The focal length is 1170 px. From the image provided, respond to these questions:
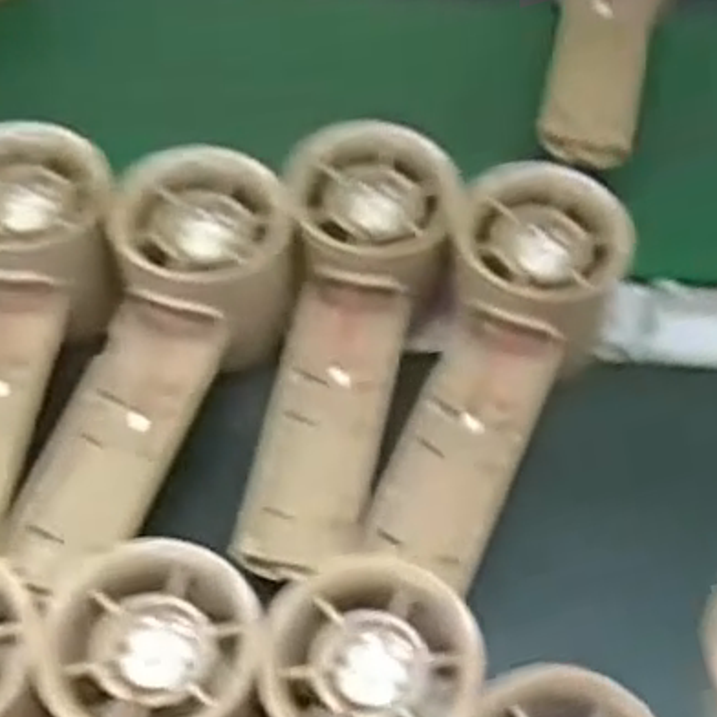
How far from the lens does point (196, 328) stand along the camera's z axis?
388mm

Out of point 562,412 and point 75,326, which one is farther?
point 562,412

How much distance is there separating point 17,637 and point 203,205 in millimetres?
159

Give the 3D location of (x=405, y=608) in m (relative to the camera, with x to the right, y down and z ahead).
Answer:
(0.013, 0.068, 0.314)

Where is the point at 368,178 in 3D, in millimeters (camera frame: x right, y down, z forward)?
(4, -61, 409)

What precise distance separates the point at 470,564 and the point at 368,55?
1.119 ft

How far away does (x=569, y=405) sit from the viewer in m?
0.660

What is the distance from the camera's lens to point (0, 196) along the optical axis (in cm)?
40.4

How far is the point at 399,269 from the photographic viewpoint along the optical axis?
393 mm

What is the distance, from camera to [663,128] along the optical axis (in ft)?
2.232

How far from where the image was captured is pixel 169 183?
0.399 metres

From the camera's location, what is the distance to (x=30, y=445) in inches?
14.51

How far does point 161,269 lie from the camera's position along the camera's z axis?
38.5 cm

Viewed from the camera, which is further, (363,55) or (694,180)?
(694,180)

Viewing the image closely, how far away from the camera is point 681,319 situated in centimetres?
43.2

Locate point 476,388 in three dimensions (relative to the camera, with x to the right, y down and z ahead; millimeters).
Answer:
(40, 10, 390)

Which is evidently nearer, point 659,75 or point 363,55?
point 363,55

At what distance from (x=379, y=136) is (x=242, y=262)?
0.214 ft

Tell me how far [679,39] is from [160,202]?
0.386 metres

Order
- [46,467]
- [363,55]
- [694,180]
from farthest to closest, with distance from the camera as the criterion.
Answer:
[694,180] > [363,55] > [46,467]

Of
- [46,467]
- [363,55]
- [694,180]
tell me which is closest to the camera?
[46,467]

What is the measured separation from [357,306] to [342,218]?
0.098 feet

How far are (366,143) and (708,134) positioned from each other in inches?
12.81
